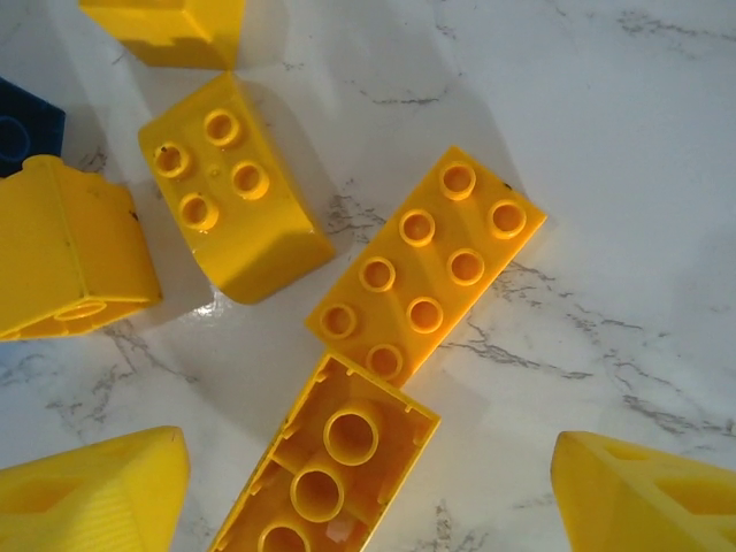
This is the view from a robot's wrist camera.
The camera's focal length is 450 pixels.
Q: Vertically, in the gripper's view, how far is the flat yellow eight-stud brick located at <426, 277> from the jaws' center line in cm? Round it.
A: up: 2 centimeters
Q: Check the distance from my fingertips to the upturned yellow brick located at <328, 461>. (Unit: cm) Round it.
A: 2 centimeters
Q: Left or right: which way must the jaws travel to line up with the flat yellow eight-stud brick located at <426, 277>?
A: right
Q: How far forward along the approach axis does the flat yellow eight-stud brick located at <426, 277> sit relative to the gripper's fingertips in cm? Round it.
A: 4 centimeters
